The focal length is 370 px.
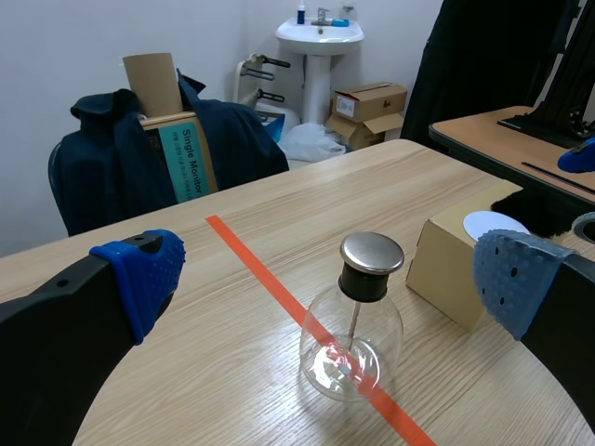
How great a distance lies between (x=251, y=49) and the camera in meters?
2.515

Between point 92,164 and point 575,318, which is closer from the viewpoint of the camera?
point 575,318

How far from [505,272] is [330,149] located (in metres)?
2.320

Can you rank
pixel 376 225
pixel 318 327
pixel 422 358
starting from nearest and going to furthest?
pixel 318 327
pixel 422 358
pixel 376 225

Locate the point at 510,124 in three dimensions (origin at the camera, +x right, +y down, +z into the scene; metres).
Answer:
(0.553, -0.281, 0.952)

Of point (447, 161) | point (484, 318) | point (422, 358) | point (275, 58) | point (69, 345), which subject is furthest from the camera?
point (275, 58)

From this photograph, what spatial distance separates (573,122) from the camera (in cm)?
88.1

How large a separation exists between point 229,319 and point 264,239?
0.493 feet

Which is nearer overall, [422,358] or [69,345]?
[69,345]

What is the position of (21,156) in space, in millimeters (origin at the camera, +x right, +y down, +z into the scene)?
(-1109, -296, 1438)

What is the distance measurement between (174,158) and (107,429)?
435 millimetres

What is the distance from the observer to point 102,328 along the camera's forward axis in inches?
3.16

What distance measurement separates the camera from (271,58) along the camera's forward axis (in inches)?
100.66

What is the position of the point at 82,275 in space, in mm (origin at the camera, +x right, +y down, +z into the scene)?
(-46, 9, 76)

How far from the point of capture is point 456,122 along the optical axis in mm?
961

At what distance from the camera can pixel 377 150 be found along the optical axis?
798mm

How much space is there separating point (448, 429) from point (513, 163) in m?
0.637

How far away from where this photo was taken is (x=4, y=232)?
1482 mm

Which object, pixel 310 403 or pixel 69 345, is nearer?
pixel 69 345

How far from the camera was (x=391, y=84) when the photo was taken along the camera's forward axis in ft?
8.671

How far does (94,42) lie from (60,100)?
0.272 metres

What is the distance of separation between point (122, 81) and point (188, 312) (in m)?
1.557

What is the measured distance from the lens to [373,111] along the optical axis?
238.1 centimetres
